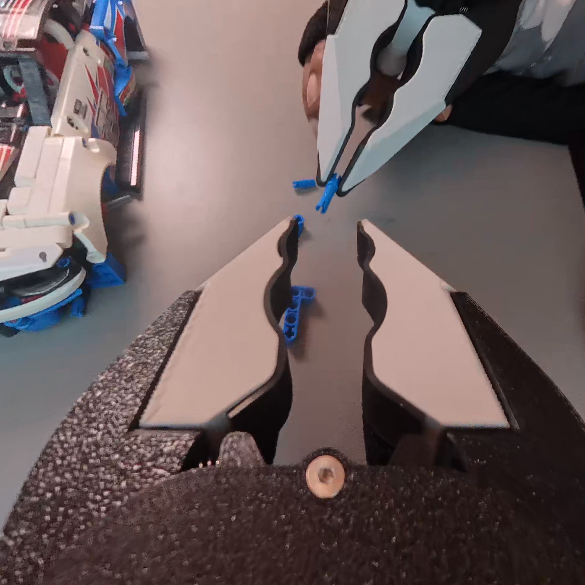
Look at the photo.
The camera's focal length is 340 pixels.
Operator: What's the camera depth reading for the toy car at x=17, y=135 in centimetres? Digits only.
Robot: 17.4
Operator: Judge whether the pin at x=328, y=194 lies more than 30 centimeters away from the camera. Yes or no?
Robot: no
Operator: Tell me how far it is between the pin at x=328, y=194 and the toy car at x=17, y=135. (Unit: centimetres) Digits only.
Robot: 15.4
Operator: Say the depth of the grey table at x=213, y=139. (Unit: centimetres) Digits only.
Robot: 24.6
Operator: Distance from camera: which is greater, the point at x=137, y=308 or the point at x=359, y=539?
Robot: point at x=137, y=308
